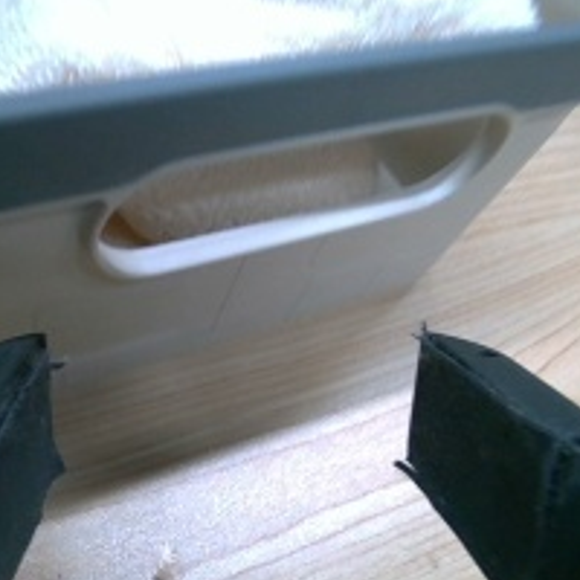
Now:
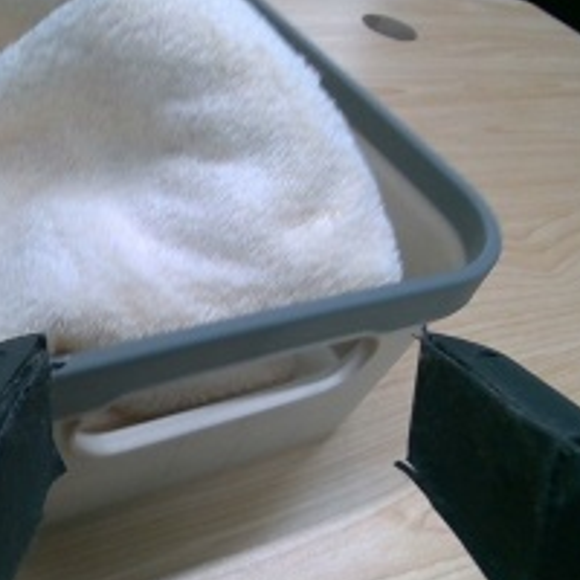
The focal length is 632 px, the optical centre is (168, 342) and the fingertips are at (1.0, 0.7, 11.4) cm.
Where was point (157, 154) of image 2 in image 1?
out of view
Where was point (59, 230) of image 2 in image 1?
out of view
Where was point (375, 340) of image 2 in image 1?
[505, 123]
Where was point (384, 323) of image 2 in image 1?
[519, 93]
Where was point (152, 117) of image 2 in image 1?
out of view
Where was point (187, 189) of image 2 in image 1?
out of view
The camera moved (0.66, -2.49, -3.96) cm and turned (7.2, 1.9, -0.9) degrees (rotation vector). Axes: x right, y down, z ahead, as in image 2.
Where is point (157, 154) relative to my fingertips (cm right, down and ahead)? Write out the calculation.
Same point in image 1: out of view, so can't triangulate
Depth by eye ≈ 17.6 cm
Right of the camera = (x − centre x) × depth / focal length = (157 − 168) × 17.6 / 632 = -0.3 cm
Down from the camera = (y − centre y) × depth / focal length = (154 − 342) × 17.6 / 632 = -5.2 cm
Offset = (right, down, depth) − fingertips = (-0.3, -5.2, 17.6) − (1.0, 0.7, 11.4) = (-1.3, -5.9, 6.2) cm
If I closed now, would that point be between the fingertips? no
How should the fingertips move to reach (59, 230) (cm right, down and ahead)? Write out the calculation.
Same point in image 1: out of view, so can't triangulate
Depth by eye ≈ 16.0 cm
Right of the camera = (x − centre x) × depth / focal length = (59 − 168) × 16.0 / 632 = -2.8 cm
Down from the camera = (y − centre y) × depth / focal length = (230 − 342) × 16.0 / 632 = -2.8 cm
Offset = (right, down, depth) − fingertips = (-2.8, -2.8, 16.0) − (1.0, 0.7, 11.4) = (-3.8, -3.5, 4.6) cm
If I closed now, would that point be between the fingertips? no
